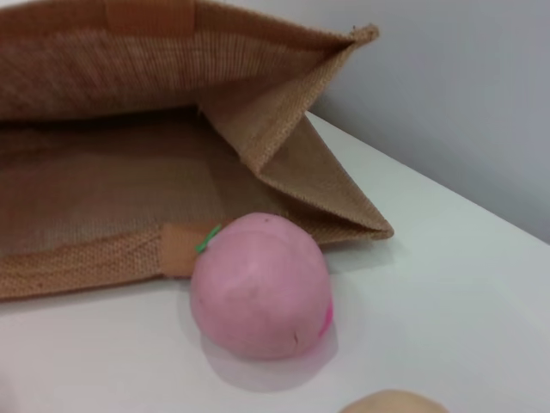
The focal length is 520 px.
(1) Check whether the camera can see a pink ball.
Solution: yes
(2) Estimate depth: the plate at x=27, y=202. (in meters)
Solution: not in view
